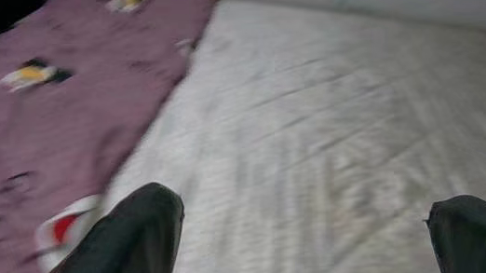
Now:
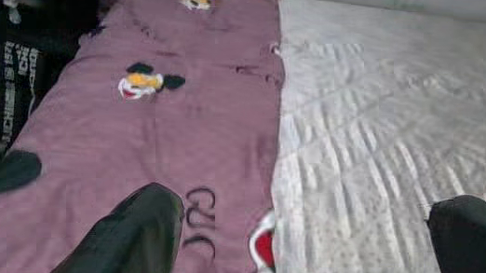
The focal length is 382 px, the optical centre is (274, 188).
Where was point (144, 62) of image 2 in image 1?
[42, 57]
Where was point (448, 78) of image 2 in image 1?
[364, 77]
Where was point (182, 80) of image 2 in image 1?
[72, 74]
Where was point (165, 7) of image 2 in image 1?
[88, 7]
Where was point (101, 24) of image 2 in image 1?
[18, 22]
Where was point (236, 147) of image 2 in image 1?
[86, 136]
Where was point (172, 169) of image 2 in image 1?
[10, 154]
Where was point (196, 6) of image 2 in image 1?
[124, 6]
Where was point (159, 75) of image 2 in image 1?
[50, 69]
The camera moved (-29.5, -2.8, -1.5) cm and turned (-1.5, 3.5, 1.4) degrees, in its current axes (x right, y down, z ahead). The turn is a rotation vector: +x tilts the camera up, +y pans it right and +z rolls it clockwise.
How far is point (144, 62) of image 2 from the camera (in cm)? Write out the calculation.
In image 1: (42, 57)
Lens distortion: small
With the camera's turn undone = (42, 57) rotated by (1.5, -3.5, -1.4) degrees = (3, 46)
Shift in x = 3 - 144 = -141 px
Pixels from centre = 3 - 274 = -271 px
Depth = (focal length * move right - pixels from centre * move ahead) / shift = (382 * (-29.5) - (-271) * (-1.5)) / (-141) = (-11269 - 406.5) / (-141) = -11675.5 / (-141) = 82.8 cm
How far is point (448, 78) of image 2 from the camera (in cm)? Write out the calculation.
In image 1: (364, 77)
Lens distortion: small
With the camera's turn undone = (364, 77) rotated by (1.5, -3.5, -1.4) degrees = (337, 66)
Shift in x = 337 - 448 = -111 px
Pixels from centre = 337 - 274 = 63 px
Depth = (focal length * move right - pixels from centre * move ahead) / shift = (382 * (-29.5) - 63 * (-1.5)) / (-111) = (-11269 - (-94.5)) / (-111) = -11174.5 / (-111) = 100.7 cm
